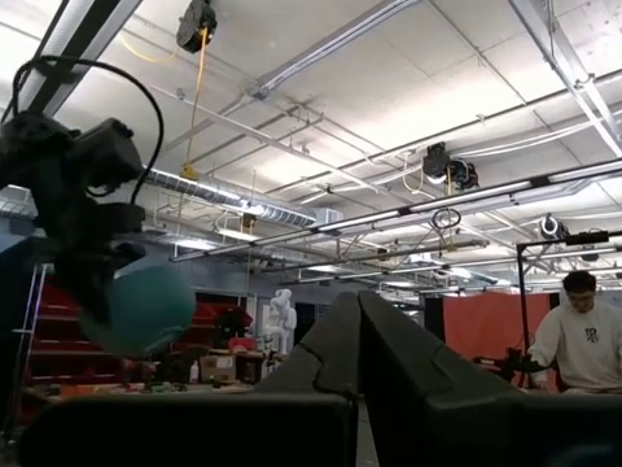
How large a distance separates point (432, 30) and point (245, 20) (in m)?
1.109

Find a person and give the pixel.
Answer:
[591,344]

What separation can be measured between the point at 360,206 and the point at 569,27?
2.941 metres

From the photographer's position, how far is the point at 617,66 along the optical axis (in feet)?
8.712

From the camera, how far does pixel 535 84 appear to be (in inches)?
114.96

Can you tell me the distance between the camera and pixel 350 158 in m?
4.002

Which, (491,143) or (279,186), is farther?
(279,186)

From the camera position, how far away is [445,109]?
3.243 metres

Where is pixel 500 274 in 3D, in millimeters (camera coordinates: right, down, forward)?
(2436, 525, 5320)

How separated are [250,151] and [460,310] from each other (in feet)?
8.582

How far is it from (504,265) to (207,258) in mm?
3695

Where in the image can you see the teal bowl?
(143,309)

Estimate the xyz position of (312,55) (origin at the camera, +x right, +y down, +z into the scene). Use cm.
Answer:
(1.2, -110.9, 259.5)

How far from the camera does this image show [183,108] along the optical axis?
326.0cm

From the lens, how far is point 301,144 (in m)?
3.794

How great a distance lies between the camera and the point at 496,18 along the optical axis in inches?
93.98

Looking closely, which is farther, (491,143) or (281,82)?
(491,143)

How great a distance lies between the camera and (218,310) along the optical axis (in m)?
4.554

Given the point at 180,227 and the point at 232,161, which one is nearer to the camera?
the point at 232,161
